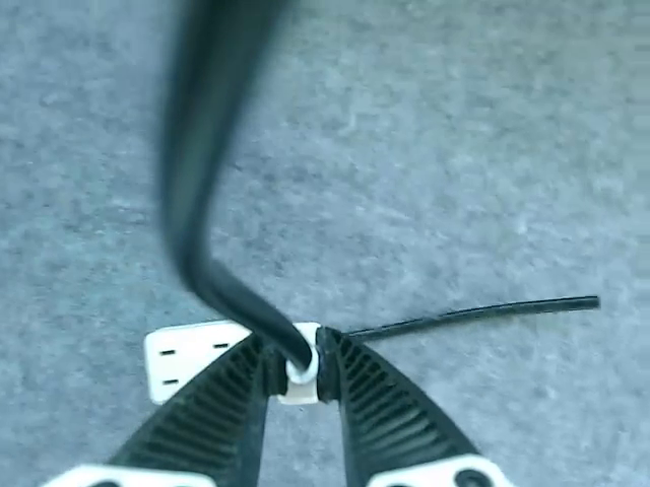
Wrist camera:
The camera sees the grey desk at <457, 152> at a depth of 20 cm.
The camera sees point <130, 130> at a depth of 20 cm.
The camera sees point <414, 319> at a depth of 20 cm.
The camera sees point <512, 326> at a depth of 20 cm.
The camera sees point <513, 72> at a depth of 20 cm.
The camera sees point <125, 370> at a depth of 21 cm.
